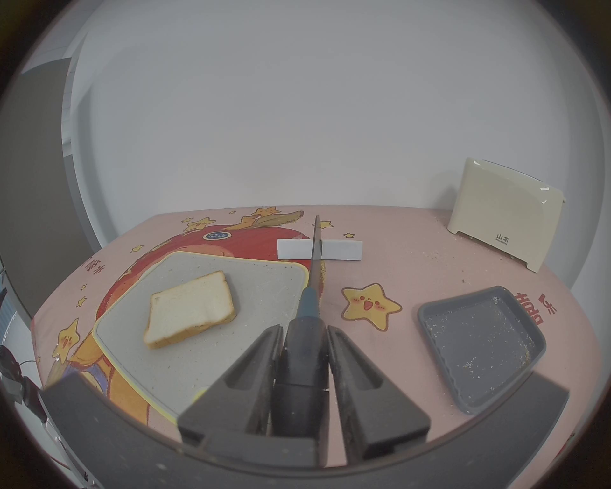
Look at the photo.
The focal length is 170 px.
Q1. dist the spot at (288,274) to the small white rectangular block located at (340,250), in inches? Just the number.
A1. 3

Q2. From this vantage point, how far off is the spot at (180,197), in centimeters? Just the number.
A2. 47

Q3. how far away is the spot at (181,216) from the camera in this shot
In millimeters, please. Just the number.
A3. 444

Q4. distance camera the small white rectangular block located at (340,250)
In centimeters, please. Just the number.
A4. 22

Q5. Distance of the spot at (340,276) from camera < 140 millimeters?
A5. No

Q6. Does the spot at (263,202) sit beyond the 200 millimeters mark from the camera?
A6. Yes

